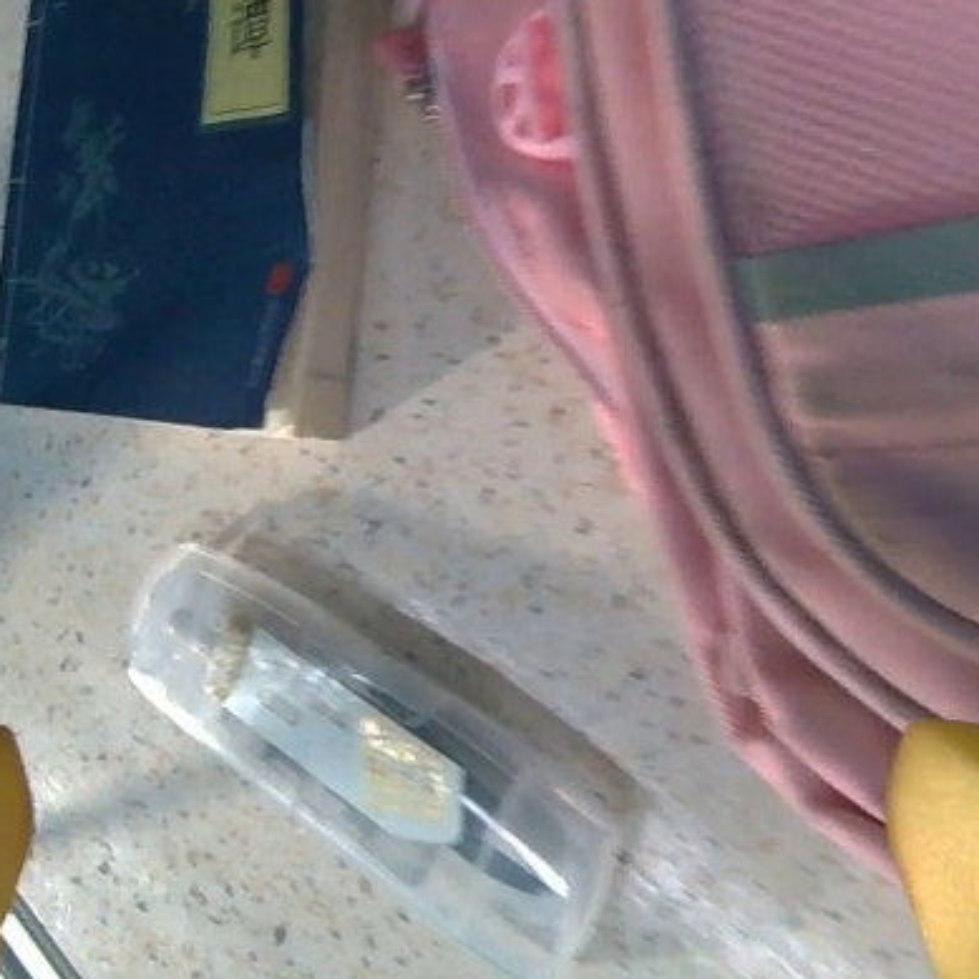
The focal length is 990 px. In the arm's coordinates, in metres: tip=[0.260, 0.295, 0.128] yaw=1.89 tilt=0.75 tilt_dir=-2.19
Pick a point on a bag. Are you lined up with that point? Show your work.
Bag: pixel (942, 174)
Where the gripper would land if lowered vertically: (694, 665)
Gap right in the picture ≈ 0.044 m
Gap up in the picture ≈ 0.066 m
Picture right, in the arm's axes = (cos(yaw), sin(yaw)) = (cos(1.89), sin(1.89)) = (-0.314, 0.949)
Picture up, in the arm's axes = (-sin(yaw), cos(yaw)) = (-0.949, -0.314)
Move = gap right * picture right + gap up * picture up = 0.044 * (-0.314, 0.949) + 0.066 * (-0.949, -0.314) = (-0.076, 0.021) m
New position = tip + move = (0.260, 0.295) + (-0.076, 0.021) = (0.184, 0.316) m
Distance to move = sqrt((-0.076)^2 + 0.021^2) = 0.079 m
Lined up (within 0.02 m)? 0.079 >= 0.02, so no
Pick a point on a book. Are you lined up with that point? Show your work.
Book: pixel (149, 124)
Where the gripper would land if lowered vertically: (694, 665)
Gap right in the picture ≈ -0.147 m
Gap up in the picture ≈ 0.133 m
Picture right, in the arm's axes = (cos(yaw), sin(yaw)) = (cos(1.89), sin(1.89)) = (-0.314, 0.949)
Picture up, in the arm's axes = (-sin(yaw), cos(yaw)) = (-0.949, -0.314)
Move = gap right * picture right + gap up * picture up = -0.147 * (-0.314, 0.949) + 0.133 * (-0.949, -0.314) = (-0.080, -0.181) m
New position = tip + move = (0.260, 0.295) + (-0.080, -0.181) = (0.180, 0.114) m
Distance to move = sqrt((-0.080)^2 + (-0.181)^2) = 0.198 m
Lined up (within 0.02 m)? 0.198 >= 0.02, so no
